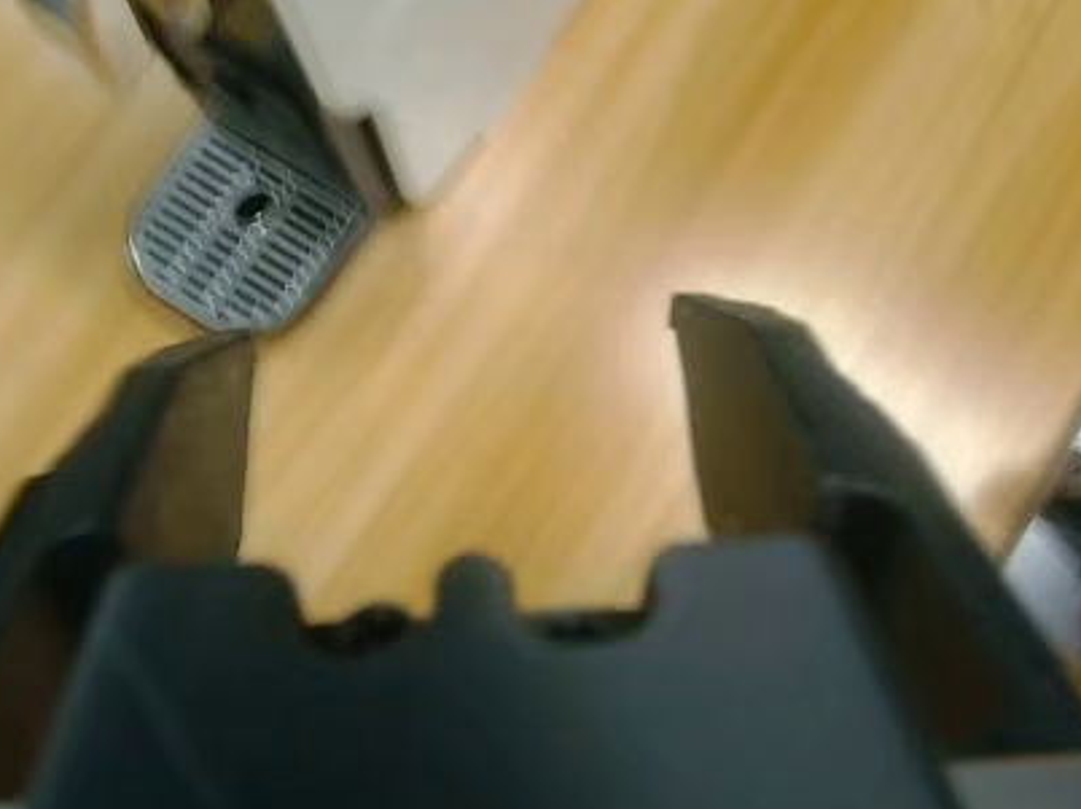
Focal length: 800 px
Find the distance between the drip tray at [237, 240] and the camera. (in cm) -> 32.6
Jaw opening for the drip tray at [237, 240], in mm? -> 83
